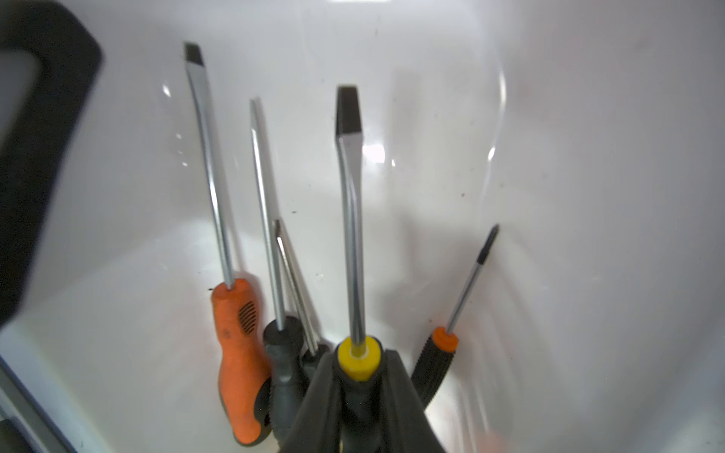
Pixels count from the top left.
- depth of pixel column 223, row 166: 10.7 centimetres
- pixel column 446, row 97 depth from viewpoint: 8.1 centimetres
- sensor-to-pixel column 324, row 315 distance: 12.8 centimetres
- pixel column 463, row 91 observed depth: 8.0 centimetres
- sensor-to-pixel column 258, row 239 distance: 11.9 centimetres
